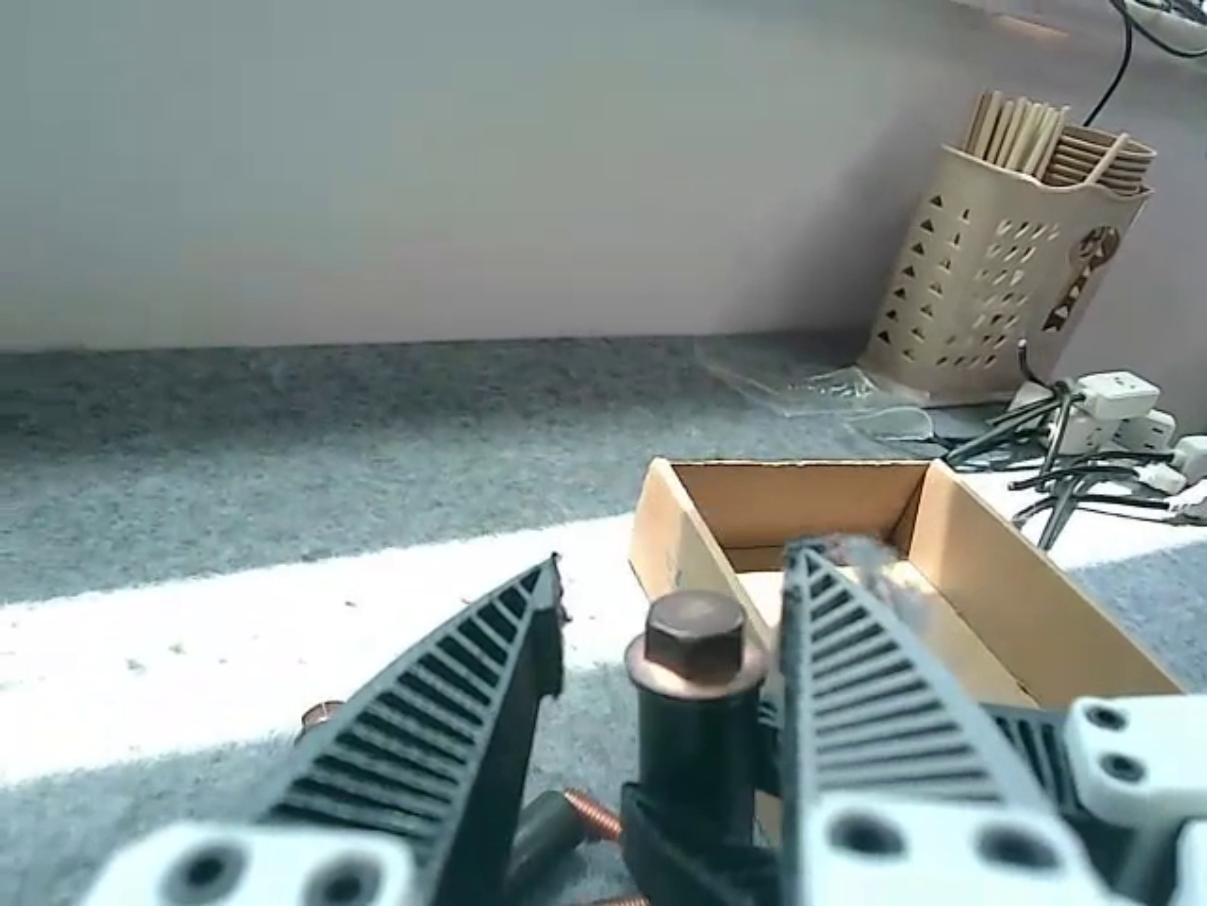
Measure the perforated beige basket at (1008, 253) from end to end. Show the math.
Physical span ≈ 15.5 cm
Edge pixels: (949, 405), (1041, 184)
Span in pixels = sqrt((1041 - 949)^2 + (405 - 184)^2) = 239 px
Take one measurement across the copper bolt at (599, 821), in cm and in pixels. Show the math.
Physical span ≈ 1.6 cm
Edge pixels: (582, 791), (610, 840)
Span in pixels = sqrt((610 - 582)^2 + (840 - 791)^2) = 56 px
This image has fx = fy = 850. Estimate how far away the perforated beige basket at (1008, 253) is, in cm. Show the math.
Depth = focal length * physical span / span in pixels = 850 * 15.5 / 239 = 55.1 cm
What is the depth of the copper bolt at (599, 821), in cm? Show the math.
Depth = focal length * physical span / span in pixels = 850 * 1.6 / 56 = 24.3 cm
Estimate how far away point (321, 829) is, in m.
0.08
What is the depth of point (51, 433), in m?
0.36
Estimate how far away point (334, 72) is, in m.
0.40
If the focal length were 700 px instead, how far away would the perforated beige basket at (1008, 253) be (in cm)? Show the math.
Depth = focal length * physical span / span in pixels = 700 * 15.5 / 239 = 45.4 cm
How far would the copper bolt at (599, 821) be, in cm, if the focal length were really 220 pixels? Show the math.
Depth = focal length * physical span / span in pixels = 220 * 1.6 / 56 = 6.3 cm
